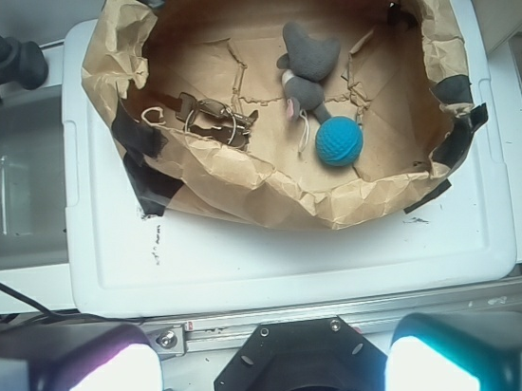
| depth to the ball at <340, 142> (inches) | 10.2 |
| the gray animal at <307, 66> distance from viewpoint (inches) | 10.1 |
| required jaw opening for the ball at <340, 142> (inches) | 1.6 |
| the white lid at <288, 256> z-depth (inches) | 11.3 |
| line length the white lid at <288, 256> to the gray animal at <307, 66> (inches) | 6.5 |
